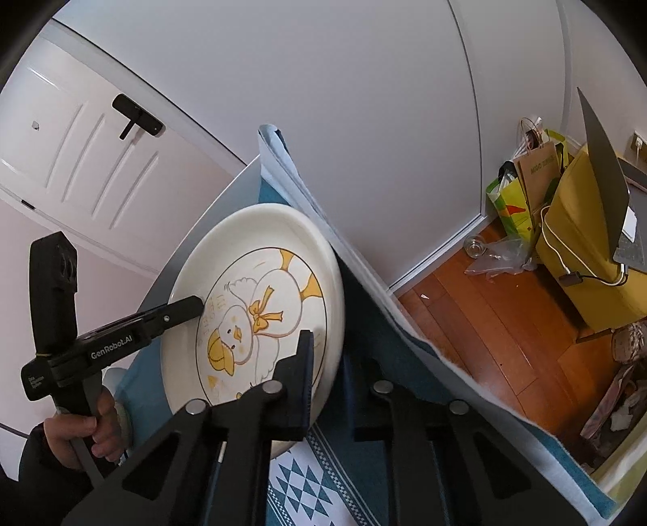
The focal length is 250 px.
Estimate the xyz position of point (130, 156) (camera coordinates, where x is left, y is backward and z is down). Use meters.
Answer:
(0.888, -0.772, -0.544)

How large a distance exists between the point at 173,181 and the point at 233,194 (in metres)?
1.086

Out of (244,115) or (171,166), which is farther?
(171,166)

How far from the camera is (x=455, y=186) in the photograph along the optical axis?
60.8 cm

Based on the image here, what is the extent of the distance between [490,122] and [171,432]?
77.2 cm

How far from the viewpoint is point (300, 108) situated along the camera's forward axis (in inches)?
12.25

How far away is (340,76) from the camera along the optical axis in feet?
0.953

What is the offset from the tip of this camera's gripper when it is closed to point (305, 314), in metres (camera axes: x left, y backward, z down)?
(0.014, -0.030, -0.012)

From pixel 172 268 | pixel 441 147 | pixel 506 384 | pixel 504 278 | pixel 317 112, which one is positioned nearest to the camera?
pixel 172 268

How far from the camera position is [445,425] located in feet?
0.200

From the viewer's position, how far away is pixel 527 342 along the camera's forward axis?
23.30 inches

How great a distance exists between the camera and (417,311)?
84.3 cm

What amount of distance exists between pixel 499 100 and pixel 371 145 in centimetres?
42.1

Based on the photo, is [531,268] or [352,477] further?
[531,268]

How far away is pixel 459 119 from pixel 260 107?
1.453ft

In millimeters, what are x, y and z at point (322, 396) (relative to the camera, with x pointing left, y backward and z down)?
(1, -109, 57)

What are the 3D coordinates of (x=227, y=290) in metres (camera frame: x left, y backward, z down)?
(0.085, -0.203, 0.012)

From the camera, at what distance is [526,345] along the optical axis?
589 millimetres

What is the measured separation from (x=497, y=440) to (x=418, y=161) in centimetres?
57.0

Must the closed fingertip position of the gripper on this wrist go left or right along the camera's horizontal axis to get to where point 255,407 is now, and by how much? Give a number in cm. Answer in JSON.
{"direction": "left", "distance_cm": 2.2}

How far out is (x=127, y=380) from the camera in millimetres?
273

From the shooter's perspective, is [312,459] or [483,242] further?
[483,242]

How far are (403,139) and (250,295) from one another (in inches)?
17.37

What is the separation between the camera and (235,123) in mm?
280

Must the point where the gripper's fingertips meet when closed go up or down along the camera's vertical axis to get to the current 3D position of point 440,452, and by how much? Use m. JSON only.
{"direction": "down", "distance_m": 0.020}

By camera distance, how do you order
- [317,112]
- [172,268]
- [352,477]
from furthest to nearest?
1. [317,112]
2. [172,268]
3. [352,477]

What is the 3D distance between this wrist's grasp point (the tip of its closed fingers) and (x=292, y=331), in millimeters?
40
